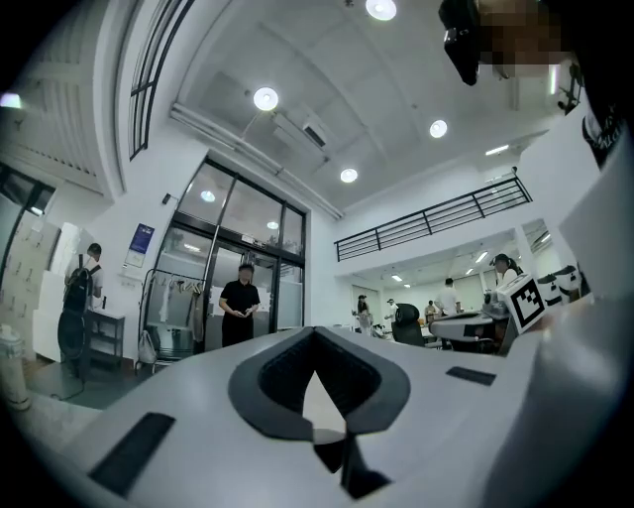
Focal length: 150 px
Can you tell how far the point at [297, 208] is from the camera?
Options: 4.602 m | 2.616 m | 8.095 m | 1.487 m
4.602 m

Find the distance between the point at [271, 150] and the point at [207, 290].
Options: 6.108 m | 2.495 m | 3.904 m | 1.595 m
3.904 m

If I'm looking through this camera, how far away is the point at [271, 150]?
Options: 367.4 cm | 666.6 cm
367.4 cm

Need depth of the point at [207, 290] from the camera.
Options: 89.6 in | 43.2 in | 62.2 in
89.6 in

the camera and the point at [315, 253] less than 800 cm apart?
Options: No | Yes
Yes

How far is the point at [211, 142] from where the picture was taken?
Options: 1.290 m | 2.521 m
2.521 m

